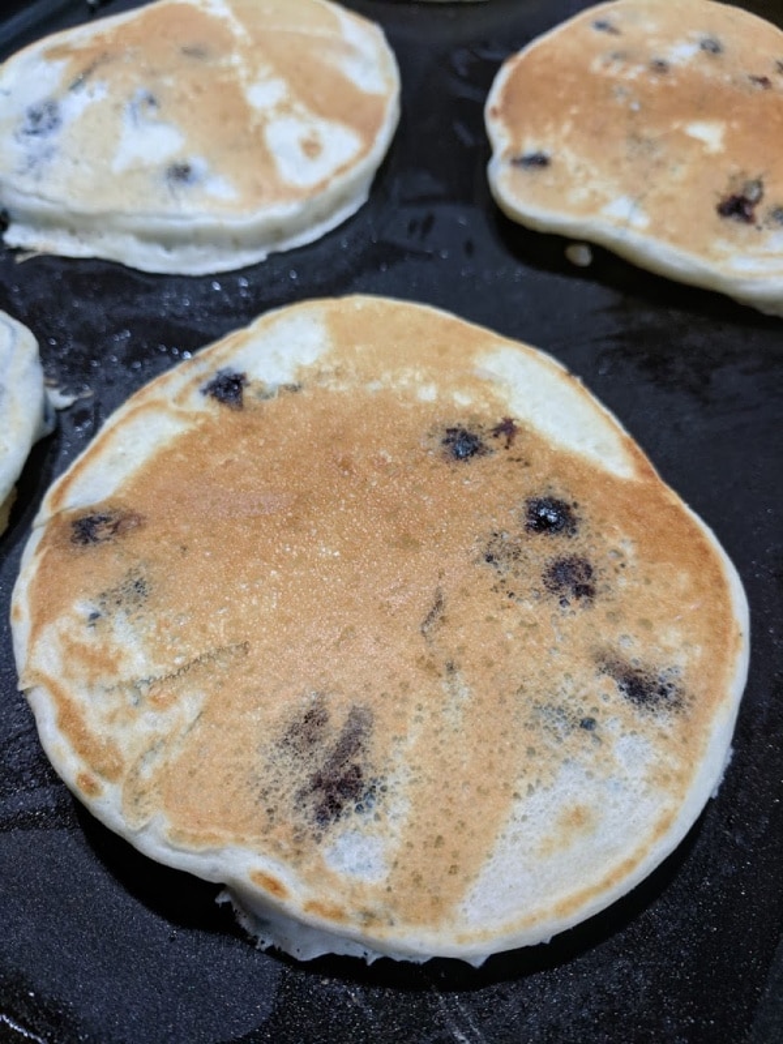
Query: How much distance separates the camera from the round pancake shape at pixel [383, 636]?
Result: ~9.0 in
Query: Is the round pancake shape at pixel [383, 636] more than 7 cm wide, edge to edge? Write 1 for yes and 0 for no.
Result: 1
